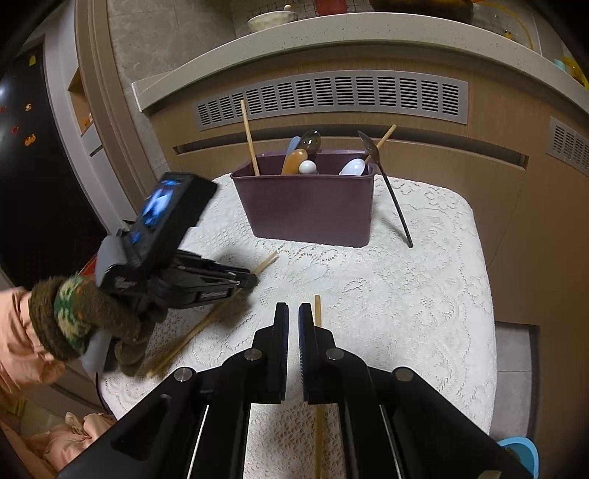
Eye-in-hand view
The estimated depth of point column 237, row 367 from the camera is 73 millimetres.
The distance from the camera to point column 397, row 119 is 318 millimetres.
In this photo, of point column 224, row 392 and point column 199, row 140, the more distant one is point column 199, row 140.
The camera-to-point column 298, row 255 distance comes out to 307 millimetres.
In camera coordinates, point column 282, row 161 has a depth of 325 millimetres.
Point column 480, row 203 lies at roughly 334 millimetres from the camera.
